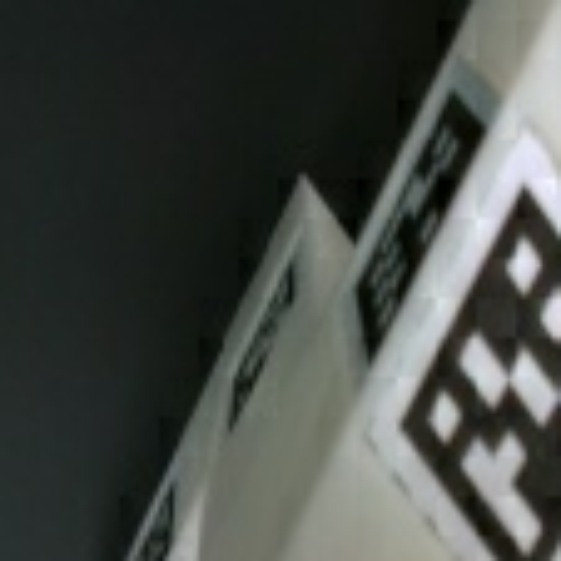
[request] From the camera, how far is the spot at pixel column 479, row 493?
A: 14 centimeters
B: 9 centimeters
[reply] B
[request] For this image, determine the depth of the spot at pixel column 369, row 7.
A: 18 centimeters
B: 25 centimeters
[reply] A
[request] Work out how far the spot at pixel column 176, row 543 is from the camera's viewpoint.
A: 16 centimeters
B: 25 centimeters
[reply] A
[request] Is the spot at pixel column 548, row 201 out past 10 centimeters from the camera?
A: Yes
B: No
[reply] B
